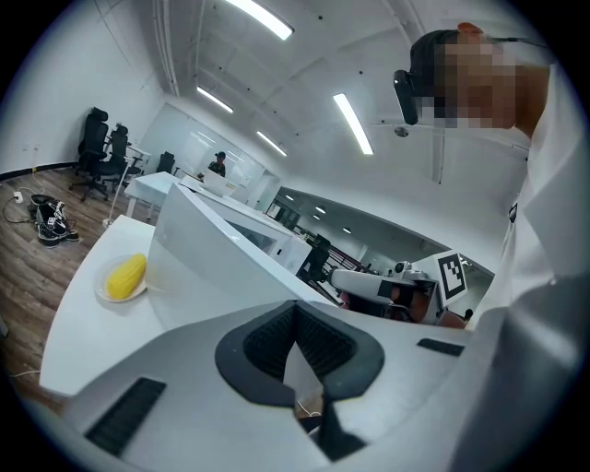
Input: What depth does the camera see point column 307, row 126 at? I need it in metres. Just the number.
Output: 3.572
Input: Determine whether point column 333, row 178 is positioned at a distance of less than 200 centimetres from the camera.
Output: nope
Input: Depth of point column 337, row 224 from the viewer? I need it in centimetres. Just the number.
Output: 493.1
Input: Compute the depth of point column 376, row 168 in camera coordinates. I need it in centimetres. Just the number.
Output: 315.9
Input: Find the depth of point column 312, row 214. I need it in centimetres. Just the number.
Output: 534.2
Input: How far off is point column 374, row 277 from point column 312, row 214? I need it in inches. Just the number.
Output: 208.5
